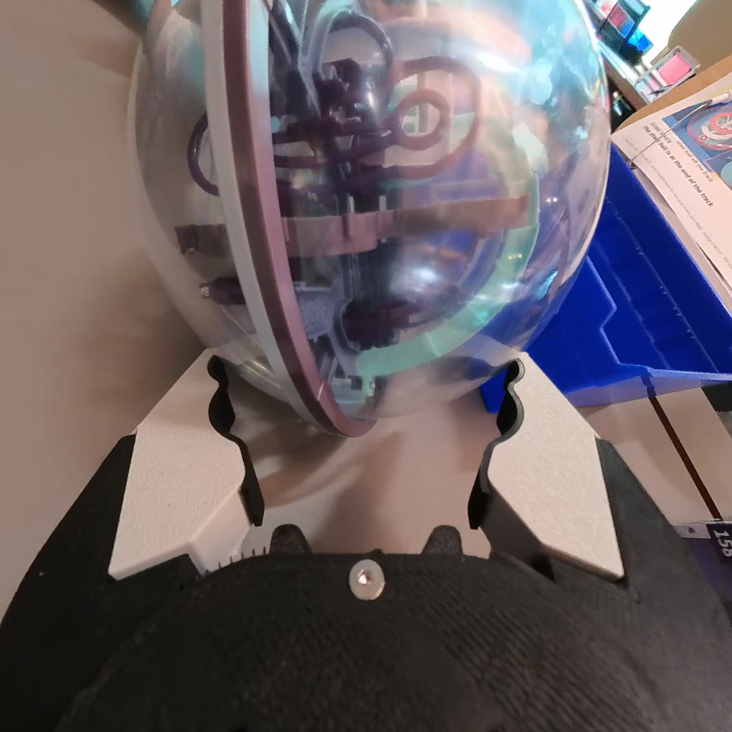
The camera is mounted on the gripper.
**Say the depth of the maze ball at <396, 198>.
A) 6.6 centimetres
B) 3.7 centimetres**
A)

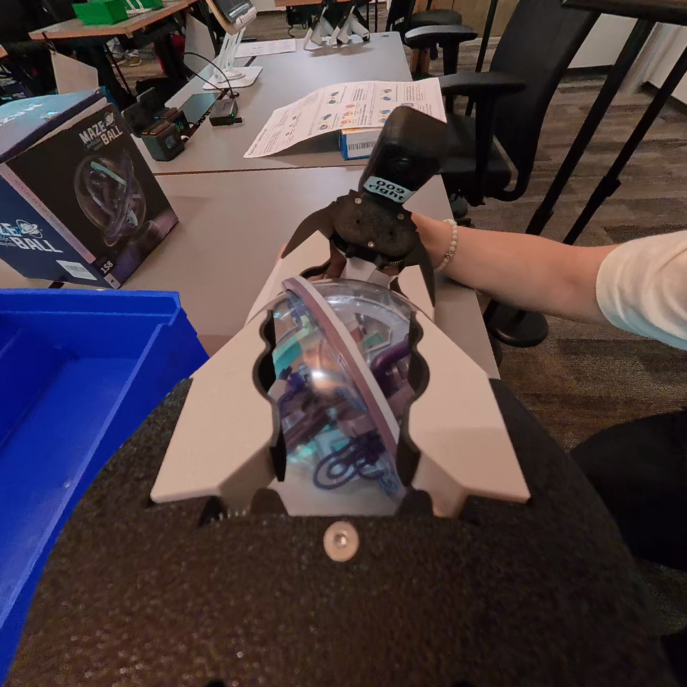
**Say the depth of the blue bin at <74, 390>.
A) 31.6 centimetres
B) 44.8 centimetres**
A)

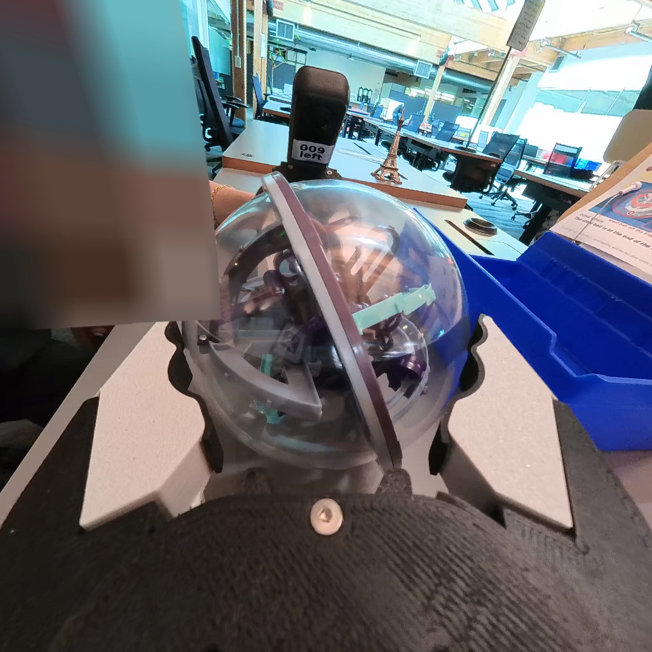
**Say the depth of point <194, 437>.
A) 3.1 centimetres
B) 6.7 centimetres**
B)

